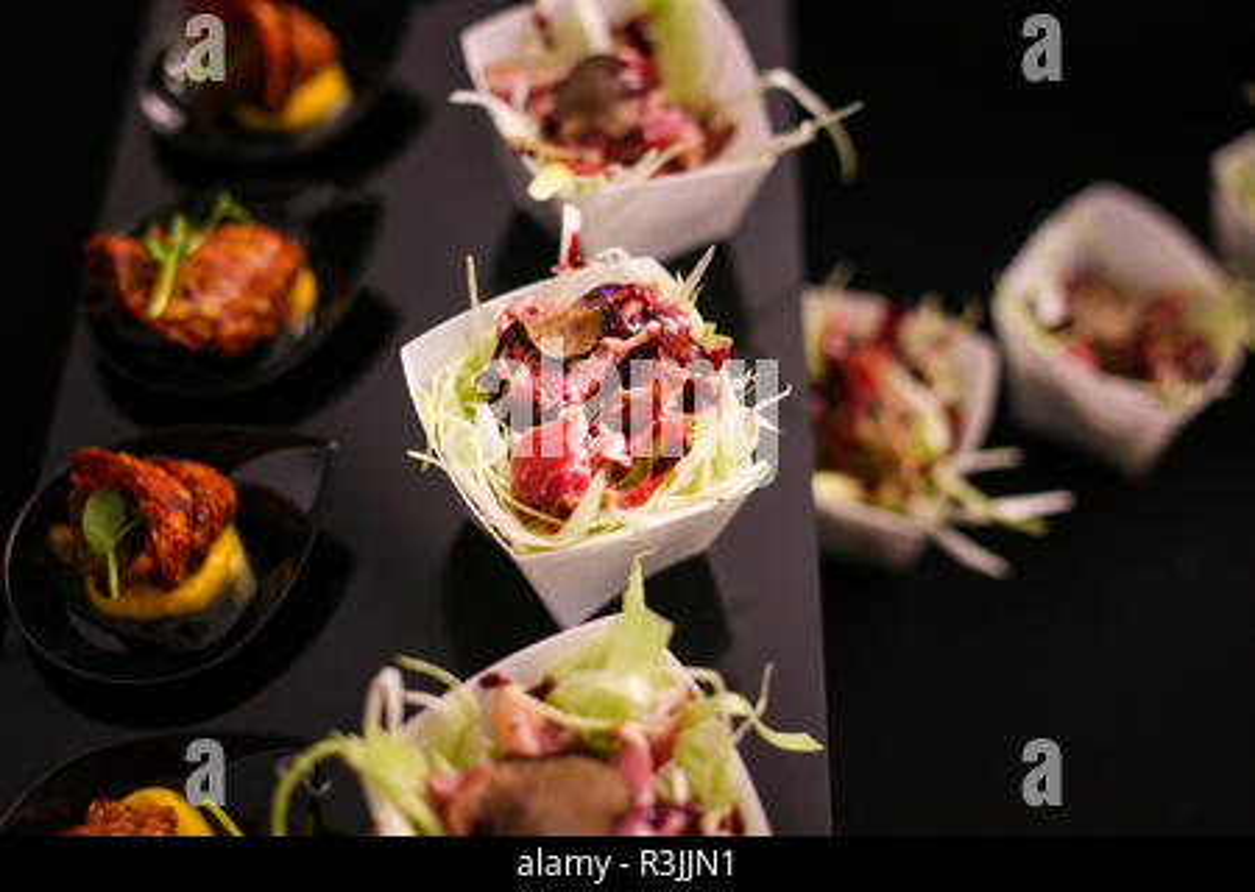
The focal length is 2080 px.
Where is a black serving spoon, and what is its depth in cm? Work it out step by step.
Location: (269, 360)
Opposite edges: (118, 374), (380, 207)
Size in the image = sqrt((380 - 118)^2 + (374 - 207)^2) = 311 px
Actual size ≈ 6.7 cm
Distance = focal length * actual size / size in the image = 2080 * 6.7 / 311 = 44.8 cm
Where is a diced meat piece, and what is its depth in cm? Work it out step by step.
Location: (542, 798)
Opposite edges: (450, 806), (628, 793)
Size in the image = sqrt((628 - 450)^2 + (806 - 793)^2) = 178 px
Actual size ≈ 3.1 cm
Distance = focal length * actual size / size in the image = 2080 * 3.1 / 178 = 36.2 cm
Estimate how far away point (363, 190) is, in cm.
46.9
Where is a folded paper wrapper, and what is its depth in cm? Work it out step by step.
Location: (534, 675)
Opposite edges: (419, 720), (740, 756)
Size in the image = sqrt((740 - 419)^2 + (756 - 720)^2) = 323 px
Actual size ≈ 5.8 cm
Distance = focal length * actual size / size in the image = 2080 * 5.8 / 323 = 37.3 cm
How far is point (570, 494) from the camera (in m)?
0.384
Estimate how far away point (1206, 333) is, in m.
0.589
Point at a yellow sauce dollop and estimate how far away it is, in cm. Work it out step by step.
Location: (185, 592)
Opposite edges: (101, 611), (246, 561)
Size in the image = sqrt((246 - 101)^2 + (611 - 561)^2) = 153 px
Actual size ≈ 3.0 cm
Distance = focal length * actual size / size in the image = 2080 * 3.0 / 153 = 40.8 cm
